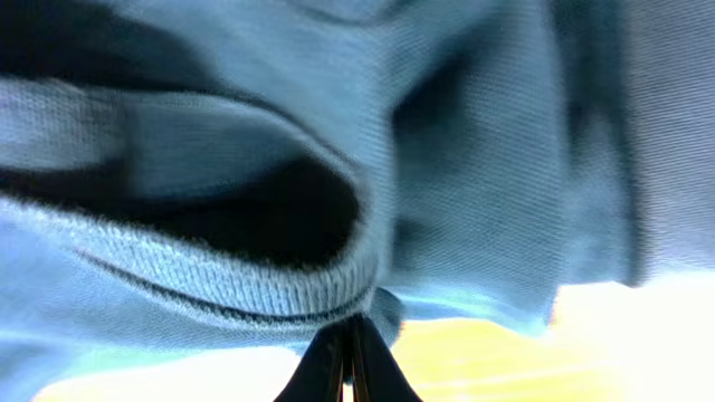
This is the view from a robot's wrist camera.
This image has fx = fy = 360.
**Question:** Sideways, where's the cloth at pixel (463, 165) compared to the fingertips? Answer in centimeters. Count right as positive.
**Answer:** 2.9

**Question:** Question for the scene: gripper goes 1 cm ahead in its facing direction — is the cloth still beyond it? (Y/N)
**Answer:** Y

**Question:** In the wrist cam, what up/down offset separates the end effector's pointing axis from the cloth? Answer in centimeters. Use signs: + is up.
**Answer:** 3.9

